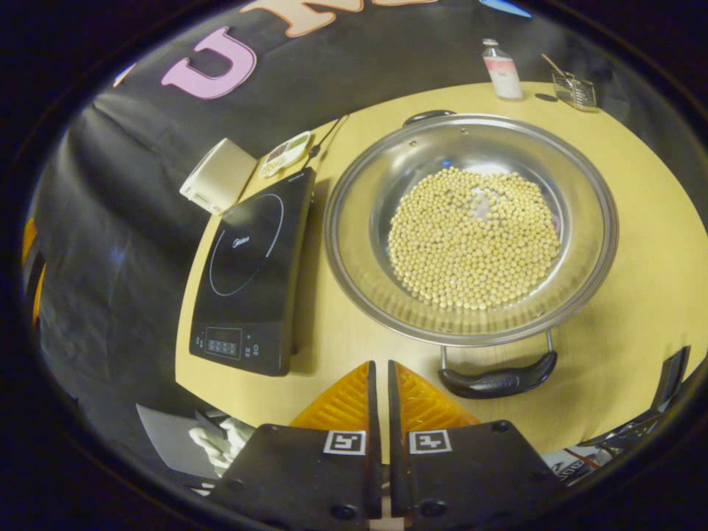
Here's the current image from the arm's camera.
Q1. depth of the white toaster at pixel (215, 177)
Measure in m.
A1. The camera is 0.498 metres from the white toaster at pixel (215, 177).

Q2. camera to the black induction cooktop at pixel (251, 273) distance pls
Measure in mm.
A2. It's about 308 millimetres away.

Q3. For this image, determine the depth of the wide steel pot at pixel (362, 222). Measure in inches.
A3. About 10.4 inches from the camera.

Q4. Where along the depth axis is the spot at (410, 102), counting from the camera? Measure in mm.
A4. Somewhere near 437 millimetres.

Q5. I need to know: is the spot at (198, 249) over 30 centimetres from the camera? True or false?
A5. true

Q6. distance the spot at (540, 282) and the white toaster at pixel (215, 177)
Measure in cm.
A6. That's roughly 68.7 centimetres.

